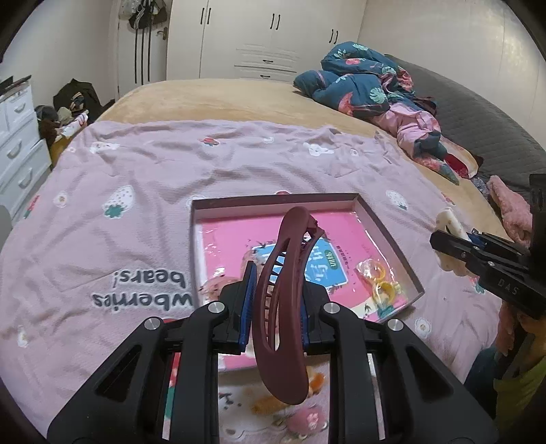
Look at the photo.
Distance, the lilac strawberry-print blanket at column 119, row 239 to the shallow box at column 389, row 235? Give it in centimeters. 42.4 centimeters.
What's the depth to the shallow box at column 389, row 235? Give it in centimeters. 31.8 centimeters.
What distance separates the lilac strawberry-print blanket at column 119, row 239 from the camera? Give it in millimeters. 241 millimeters.
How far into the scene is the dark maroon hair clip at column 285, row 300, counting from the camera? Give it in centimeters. 8.5 centimeters.
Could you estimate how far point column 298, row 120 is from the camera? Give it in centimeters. 76.4 centimeters.
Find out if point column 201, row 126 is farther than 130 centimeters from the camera No.
